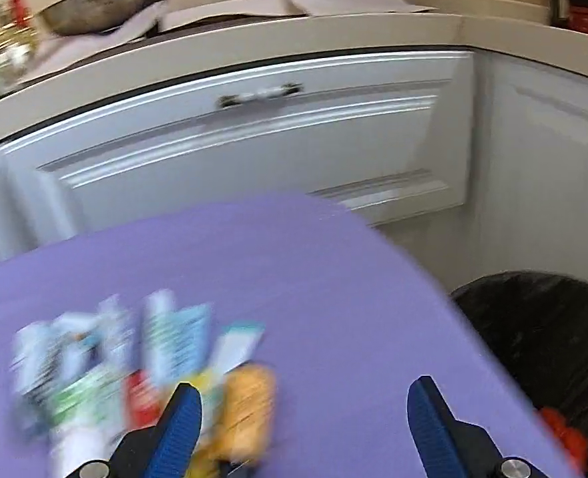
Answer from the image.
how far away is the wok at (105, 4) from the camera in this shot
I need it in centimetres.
Around 62.0cm

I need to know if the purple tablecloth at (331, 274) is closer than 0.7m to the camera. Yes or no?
Yes

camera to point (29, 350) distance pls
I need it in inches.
Around 8.9in

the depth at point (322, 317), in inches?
Around 10.0in

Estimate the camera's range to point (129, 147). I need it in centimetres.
Around 55.1cm

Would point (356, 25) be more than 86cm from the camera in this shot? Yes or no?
No

